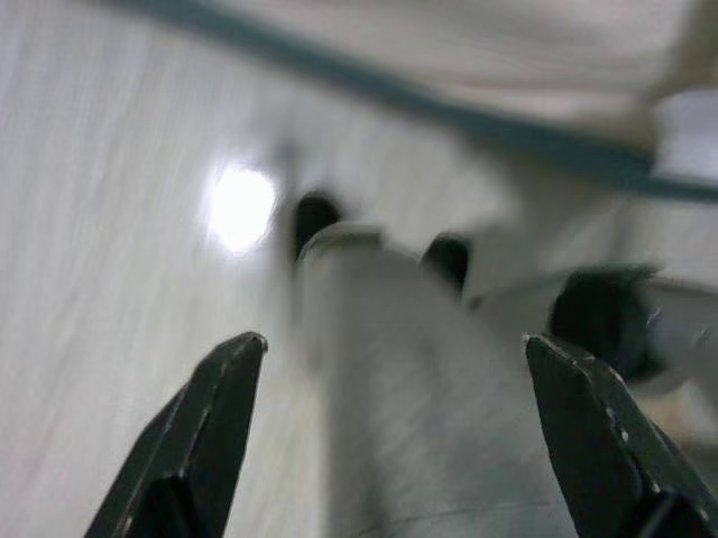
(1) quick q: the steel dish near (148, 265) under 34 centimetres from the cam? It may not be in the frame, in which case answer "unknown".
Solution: unknown
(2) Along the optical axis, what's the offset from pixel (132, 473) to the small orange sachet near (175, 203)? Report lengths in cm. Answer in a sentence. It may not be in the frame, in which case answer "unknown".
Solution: unknown
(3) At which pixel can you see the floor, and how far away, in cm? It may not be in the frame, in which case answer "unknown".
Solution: (101, 202), 56.5 centimetres
